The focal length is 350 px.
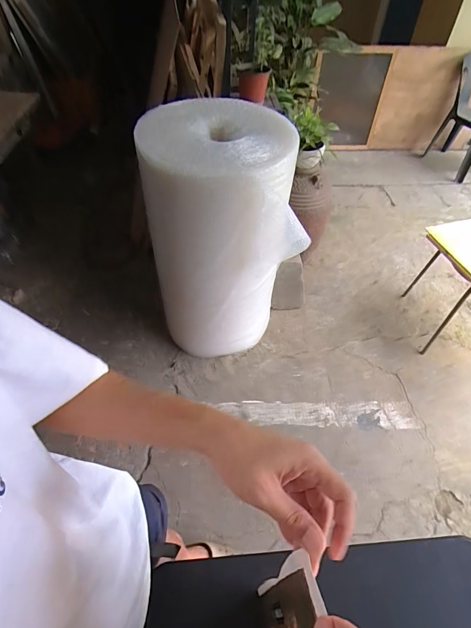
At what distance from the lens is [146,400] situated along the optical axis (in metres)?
0.346

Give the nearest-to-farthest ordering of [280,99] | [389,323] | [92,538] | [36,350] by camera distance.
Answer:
1. [36,350]
2. [92,538]
3. [280,99]
4. [389,323]

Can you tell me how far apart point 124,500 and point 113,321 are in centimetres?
152.8

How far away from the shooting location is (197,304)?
4.782 ft

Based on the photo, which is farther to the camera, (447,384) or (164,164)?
(447,384)

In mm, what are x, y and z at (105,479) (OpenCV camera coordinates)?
(-178, 227, 483)

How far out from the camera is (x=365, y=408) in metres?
1.566

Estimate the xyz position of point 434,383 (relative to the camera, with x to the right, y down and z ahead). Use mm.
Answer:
(940, 329, 1670)

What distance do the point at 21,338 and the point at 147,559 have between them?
0.390 m

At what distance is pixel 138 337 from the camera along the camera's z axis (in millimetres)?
1847

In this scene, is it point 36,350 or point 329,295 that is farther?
point 329,295

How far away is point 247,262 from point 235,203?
250 millimetres

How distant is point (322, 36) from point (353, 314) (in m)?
1.723

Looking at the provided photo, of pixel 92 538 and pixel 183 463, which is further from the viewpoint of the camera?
pixel 183 463

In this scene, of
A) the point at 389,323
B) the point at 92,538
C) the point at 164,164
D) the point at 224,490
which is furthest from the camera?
the point at 389,323

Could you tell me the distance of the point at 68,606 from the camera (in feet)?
1.080

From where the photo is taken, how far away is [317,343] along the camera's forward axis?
1.789m

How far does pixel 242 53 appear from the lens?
1.898m

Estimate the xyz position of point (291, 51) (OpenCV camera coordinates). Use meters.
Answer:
(0.352, -1.644, 2.217)

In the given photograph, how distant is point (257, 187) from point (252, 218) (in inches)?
4.35

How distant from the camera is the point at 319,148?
165.4 centimetres

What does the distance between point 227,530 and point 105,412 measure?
110.1 cm

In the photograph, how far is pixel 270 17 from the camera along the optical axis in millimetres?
1635
